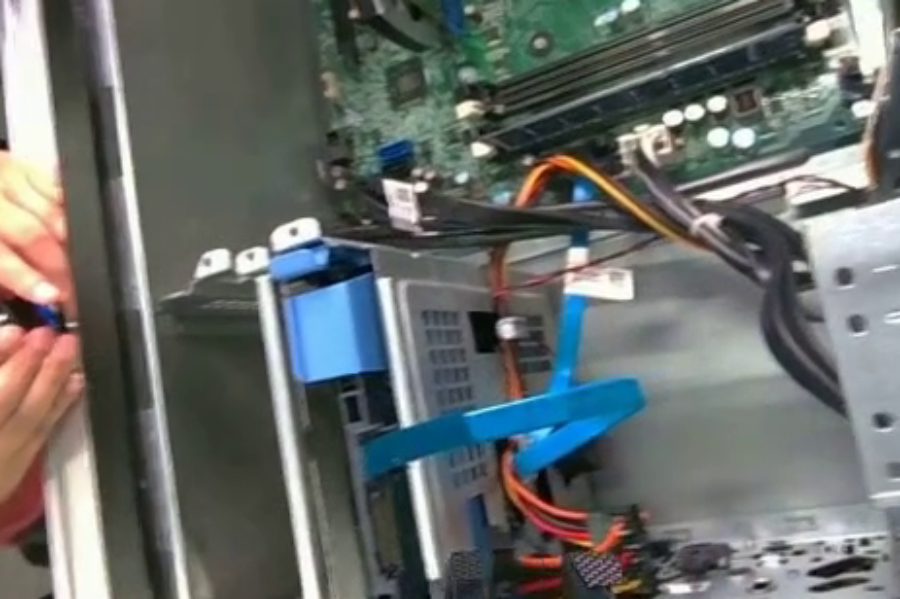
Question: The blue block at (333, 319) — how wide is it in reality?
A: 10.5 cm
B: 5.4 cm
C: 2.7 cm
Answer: C: 2.7 cm

